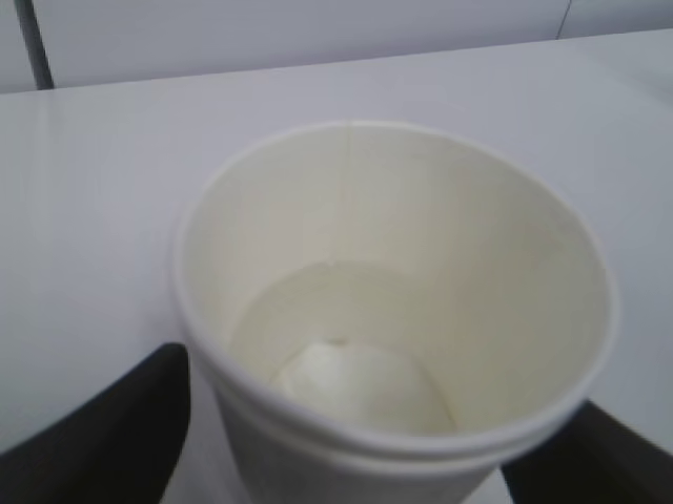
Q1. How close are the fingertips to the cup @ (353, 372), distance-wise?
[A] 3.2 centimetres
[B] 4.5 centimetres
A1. A

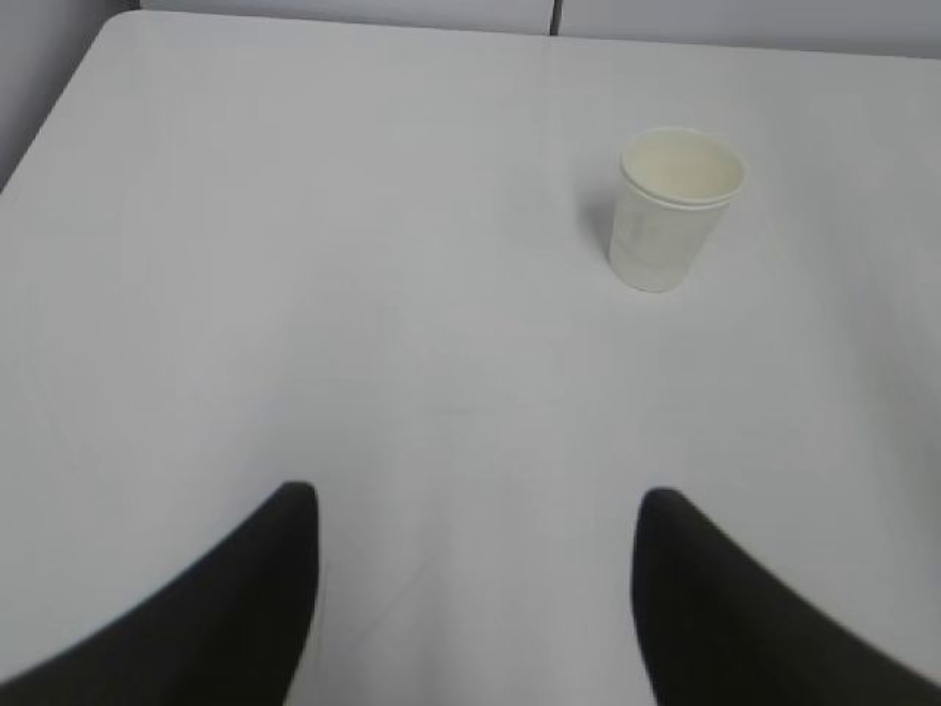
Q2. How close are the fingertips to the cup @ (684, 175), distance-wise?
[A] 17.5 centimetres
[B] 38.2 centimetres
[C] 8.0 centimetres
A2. B

